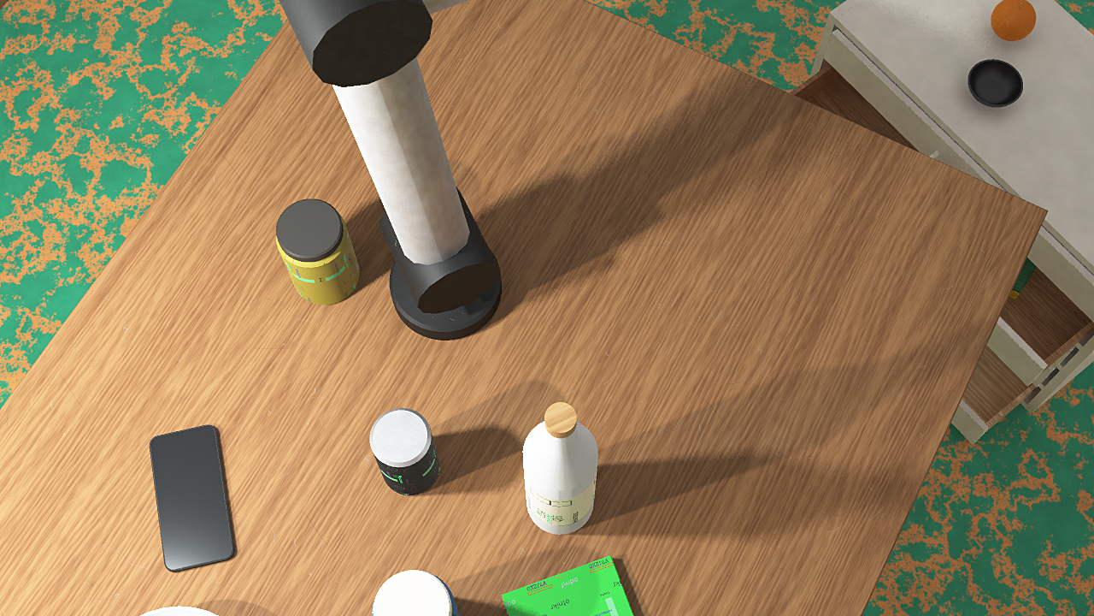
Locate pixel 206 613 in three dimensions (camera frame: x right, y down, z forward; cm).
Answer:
(-36.3, 32.4, 148.5)

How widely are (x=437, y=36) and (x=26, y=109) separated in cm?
124.9

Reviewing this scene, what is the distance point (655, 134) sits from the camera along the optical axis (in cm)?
175.9

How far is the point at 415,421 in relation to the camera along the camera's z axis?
1.486 meters

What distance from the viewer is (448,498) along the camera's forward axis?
5.180 ft

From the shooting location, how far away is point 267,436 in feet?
5.278

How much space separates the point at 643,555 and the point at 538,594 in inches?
4.93

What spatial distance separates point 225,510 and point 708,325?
1.963 feet

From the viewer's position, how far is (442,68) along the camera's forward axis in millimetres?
1799

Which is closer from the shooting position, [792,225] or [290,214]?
[290,214]

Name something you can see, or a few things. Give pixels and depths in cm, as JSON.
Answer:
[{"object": "phone", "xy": [191, 498], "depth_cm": 157.3}, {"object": "jar", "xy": [317, 251], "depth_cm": 155.2}]

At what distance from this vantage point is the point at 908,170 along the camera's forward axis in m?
1.737

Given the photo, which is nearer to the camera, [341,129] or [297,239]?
[297,239]

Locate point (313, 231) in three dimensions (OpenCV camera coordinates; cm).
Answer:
(-26.2, -8.6, 156.2)

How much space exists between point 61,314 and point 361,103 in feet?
5.090

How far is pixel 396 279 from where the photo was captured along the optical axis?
64.81 inches

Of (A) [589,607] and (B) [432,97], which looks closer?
(A) [589,607]

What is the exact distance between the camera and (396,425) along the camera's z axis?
1.485 m
